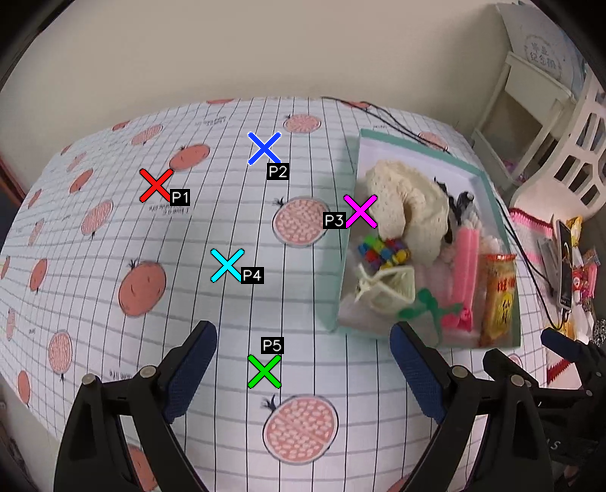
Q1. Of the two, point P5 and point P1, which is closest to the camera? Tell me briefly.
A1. The nearer one is point P5.

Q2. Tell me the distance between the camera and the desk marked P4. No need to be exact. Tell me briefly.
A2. That's 24 cm.

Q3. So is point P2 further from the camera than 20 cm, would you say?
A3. Yep.

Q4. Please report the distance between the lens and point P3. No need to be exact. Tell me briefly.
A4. Around 27 cm.

